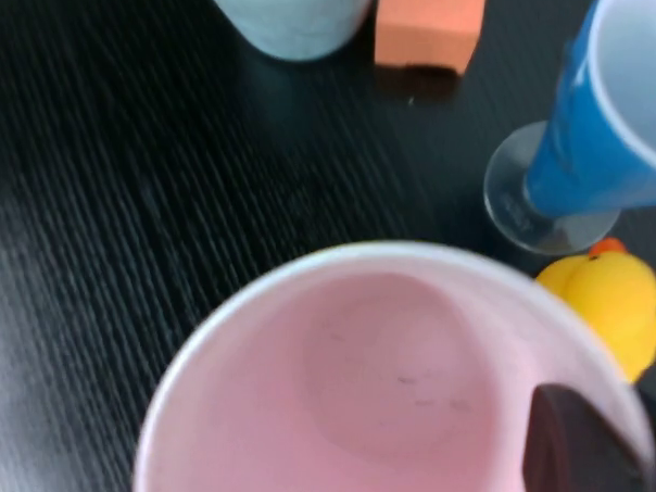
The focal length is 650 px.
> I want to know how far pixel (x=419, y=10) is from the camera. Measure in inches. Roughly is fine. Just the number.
11
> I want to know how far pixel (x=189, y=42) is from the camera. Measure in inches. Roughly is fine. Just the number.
12
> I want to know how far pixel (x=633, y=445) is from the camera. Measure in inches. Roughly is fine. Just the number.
4
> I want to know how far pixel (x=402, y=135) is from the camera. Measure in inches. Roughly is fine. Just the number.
12
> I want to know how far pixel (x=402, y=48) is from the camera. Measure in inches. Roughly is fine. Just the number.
11
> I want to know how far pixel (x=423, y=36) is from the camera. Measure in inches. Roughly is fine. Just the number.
11
